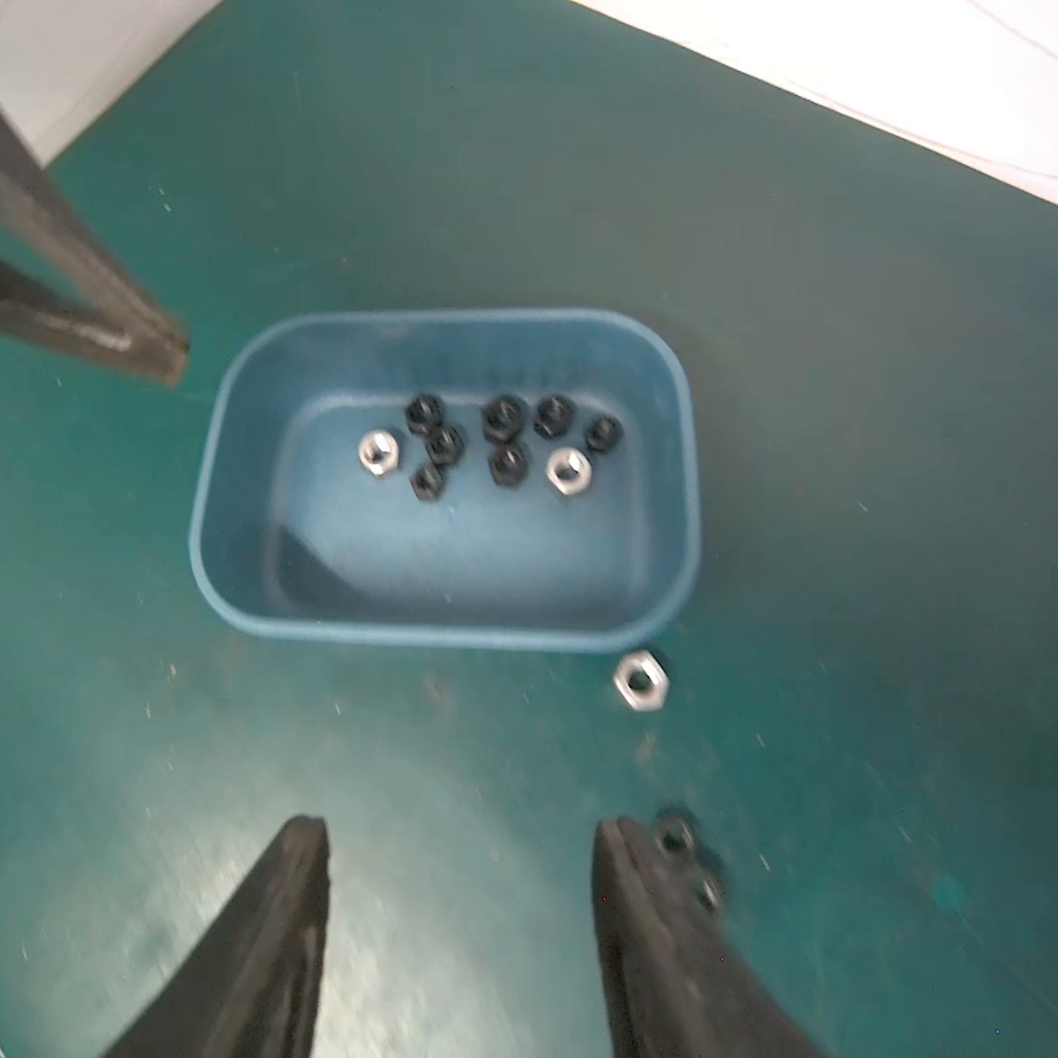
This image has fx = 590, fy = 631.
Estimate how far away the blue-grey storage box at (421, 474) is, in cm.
30.2
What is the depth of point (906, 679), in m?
0.306
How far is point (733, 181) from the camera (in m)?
0.424
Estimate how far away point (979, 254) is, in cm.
38.4
